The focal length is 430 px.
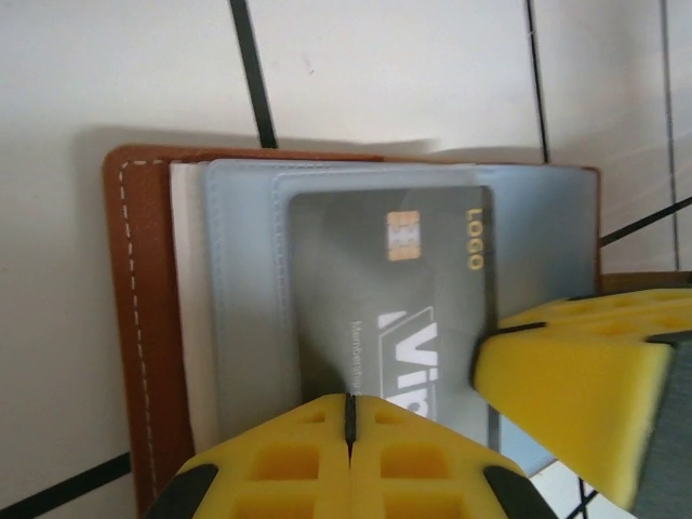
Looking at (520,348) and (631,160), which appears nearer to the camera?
(520,348)

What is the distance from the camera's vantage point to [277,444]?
70 millimetres

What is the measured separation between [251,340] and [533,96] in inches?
4.74

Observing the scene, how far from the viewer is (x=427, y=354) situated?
10.2 cm

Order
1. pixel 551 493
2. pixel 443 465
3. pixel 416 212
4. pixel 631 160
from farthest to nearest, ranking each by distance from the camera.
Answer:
pixel 631 160 → pixel 551 493 → pixel 416 212 → pixel 443 465

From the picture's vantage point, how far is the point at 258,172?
0.08 meters

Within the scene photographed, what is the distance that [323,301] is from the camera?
0.288 ft

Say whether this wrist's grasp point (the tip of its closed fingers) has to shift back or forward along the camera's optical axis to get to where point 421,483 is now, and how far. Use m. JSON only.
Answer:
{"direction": "back", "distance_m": 0.035}

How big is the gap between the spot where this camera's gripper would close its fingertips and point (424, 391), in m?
0.02

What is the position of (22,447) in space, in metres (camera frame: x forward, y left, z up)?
(0.070, 0.053, -0.031)

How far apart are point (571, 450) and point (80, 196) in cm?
10.9

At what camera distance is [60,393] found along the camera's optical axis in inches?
2.86

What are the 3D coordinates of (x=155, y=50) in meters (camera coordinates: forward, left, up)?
(0.078, 0.035, 0.039)

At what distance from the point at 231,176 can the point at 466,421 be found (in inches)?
3.30

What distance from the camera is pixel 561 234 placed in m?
0.13

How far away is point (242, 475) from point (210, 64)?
7.4cm

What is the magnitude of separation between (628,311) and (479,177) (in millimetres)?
50

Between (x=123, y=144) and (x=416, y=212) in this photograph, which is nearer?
(x=123, y=144)

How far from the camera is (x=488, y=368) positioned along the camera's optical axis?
0.351 ft

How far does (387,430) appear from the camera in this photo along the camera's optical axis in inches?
2.93

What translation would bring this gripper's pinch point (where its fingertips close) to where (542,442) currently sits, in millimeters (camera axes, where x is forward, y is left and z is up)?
(2, -43, -7)

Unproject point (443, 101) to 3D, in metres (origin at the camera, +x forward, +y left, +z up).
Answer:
(0.118, -0.028, 0.044)

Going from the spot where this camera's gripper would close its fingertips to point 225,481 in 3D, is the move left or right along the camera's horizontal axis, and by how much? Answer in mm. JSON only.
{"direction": "left", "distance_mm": 18}

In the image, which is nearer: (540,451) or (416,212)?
(416,212)

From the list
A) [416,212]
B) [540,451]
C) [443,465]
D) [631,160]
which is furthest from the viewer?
[631,160]

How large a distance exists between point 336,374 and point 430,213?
42 millimetres

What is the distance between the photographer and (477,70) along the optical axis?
0.408ft
